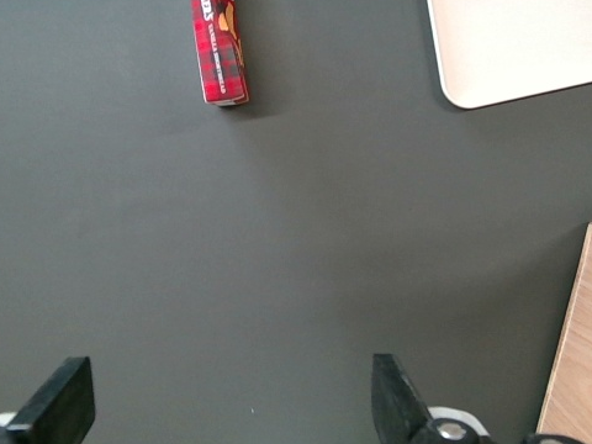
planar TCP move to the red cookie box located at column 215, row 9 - Left 3.4 cm and up 19.1 cm
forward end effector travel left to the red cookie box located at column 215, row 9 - 34.3 cm
